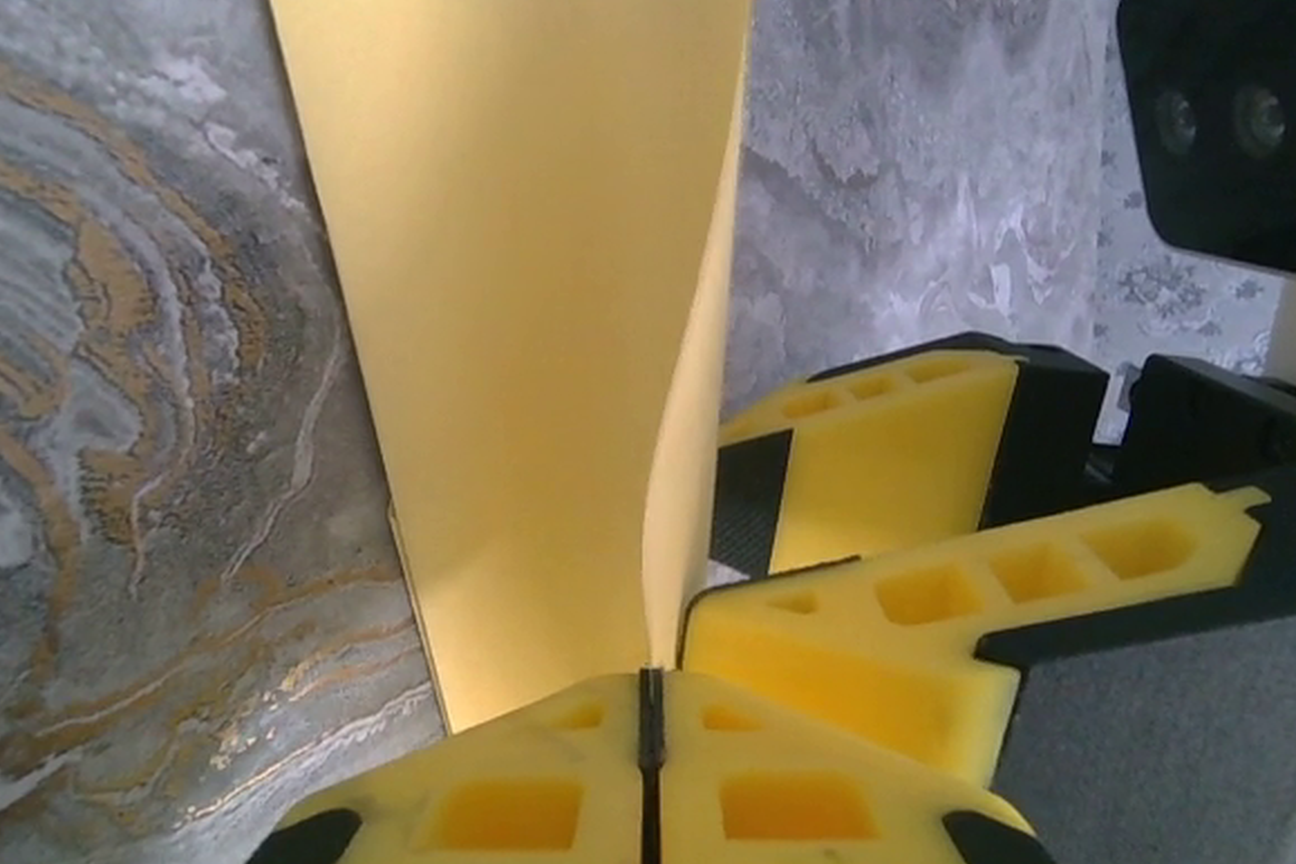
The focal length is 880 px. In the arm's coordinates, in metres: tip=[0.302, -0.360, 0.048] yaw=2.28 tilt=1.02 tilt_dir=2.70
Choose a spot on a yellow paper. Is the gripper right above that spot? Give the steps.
Yellow paper: pixel (524, 139)
Spot straight below the gripper: (445, 657)
Gap right in the picture ≈ 0.009 m
Gap up in the picture ≈ 0.065 m
Picture right, in the arm's axes = (cos(yaw), sin(yaw)) = (cos(2.28), sin(2.28)) = (-0.651, 0.759)
Picture up, in the arm's axes = (-sin(yaw), cos(yaw)) = (-0.759, -0.651)
Move = gap right * picture right + gap up * picture up = 0.009 * (-0.651, 0.759) + 0.065 * (-0.759, -0.651) = (-0.055, -0.035) m
New position = tip + move = (0.302, -0.360) + (-0.055, -0.035) = (0.247, -0.395) m
Distance to move = sqrt((-0.055)^2 + (-0.035)^2) = 0.065 m
Lined up (within 0.02 m)? 0.065 >= 0.02, so no
